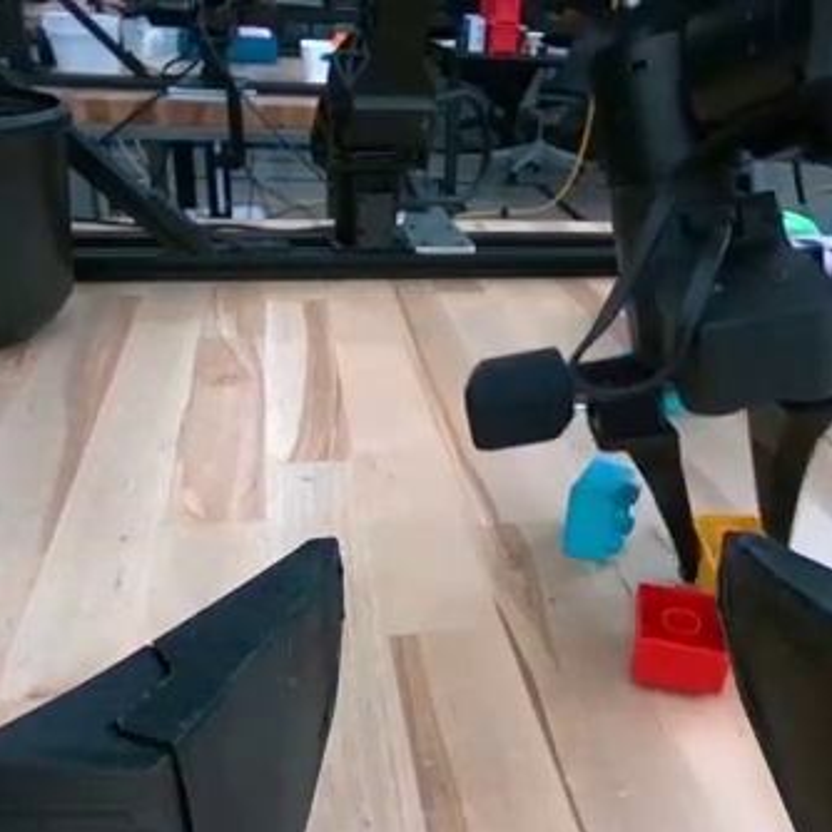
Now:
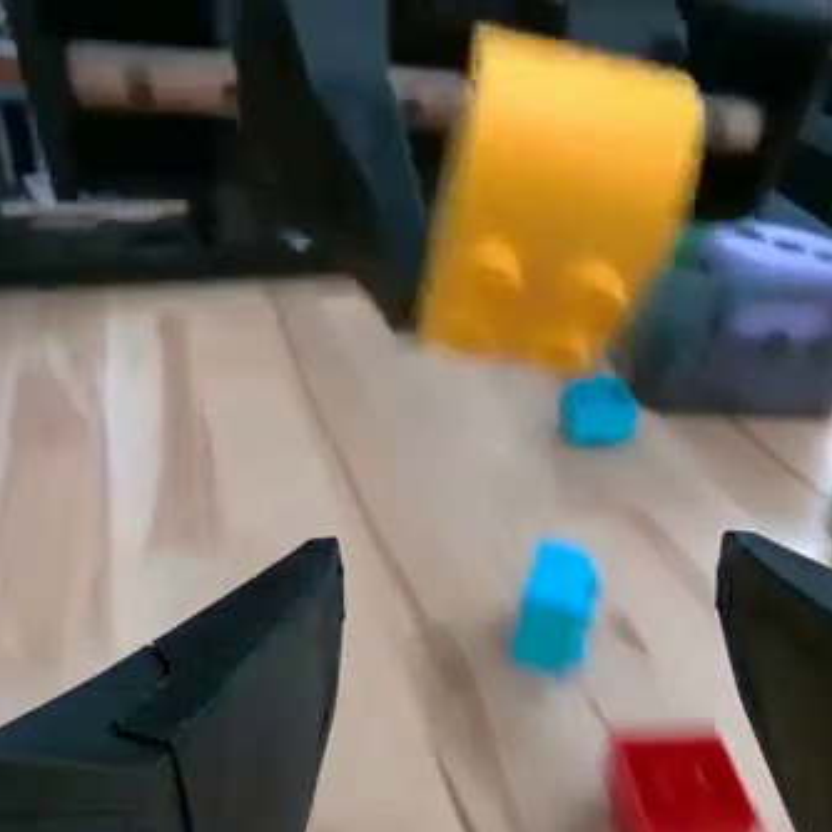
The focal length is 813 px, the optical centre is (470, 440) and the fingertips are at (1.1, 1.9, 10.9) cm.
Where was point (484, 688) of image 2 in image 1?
[539, 566]
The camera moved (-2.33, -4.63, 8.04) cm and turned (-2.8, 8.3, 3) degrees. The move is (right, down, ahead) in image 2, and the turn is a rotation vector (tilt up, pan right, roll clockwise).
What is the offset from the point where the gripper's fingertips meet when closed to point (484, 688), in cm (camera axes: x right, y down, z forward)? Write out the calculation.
In image 1: (539, 566)
Lens distortion: small
With the camera's turn undone = (539, 566) rotated by (2.8, -8.3, -3) degrees = (426, 525)
Disparity in y = 525 - 688 = -163 px
Pixels from centre = 525 - 440 = 85 px
Depth = (focal length * move down - pixels from centre * move ahead) / disparity = (813 * (-4.63) - 85 * 8.04) / (-163) = (-3764.19 - 683.4) / (-163) = -4447.59 / (-163) = 27.3 cm
Right of the camera = (x - centre x) * depth / focal length = (484 - 470) * 27.3 / 813 = 0.5 cm
Down from the camera = (y - centre y) * depth / focal length = (688 - 440) * 27.3 / 813 = 8.3 cm
From the fingertips = (right, down, depth) - fingertips = (0.5, 8.3, 27.3) - (1.1, 1.9, 10.9) = (-0.6, 6.4, 16.4) cm
Between the fingers? no
